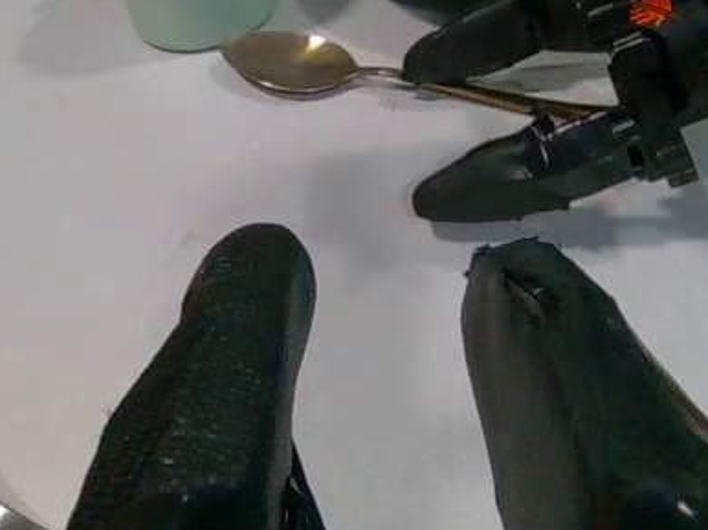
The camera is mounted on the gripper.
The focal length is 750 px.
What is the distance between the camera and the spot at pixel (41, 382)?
24.0 cm or so.
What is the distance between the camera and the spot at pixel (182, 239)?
27.5 cm or so.
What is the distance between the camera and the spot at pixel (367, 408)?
22.0 cm or so.
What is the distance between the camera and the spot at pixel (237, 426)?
6.4 cm or so.
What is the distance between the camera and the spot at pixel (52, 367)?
24.3 cm or so.
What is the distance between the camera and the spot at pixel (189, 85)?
33.9 cm or so.
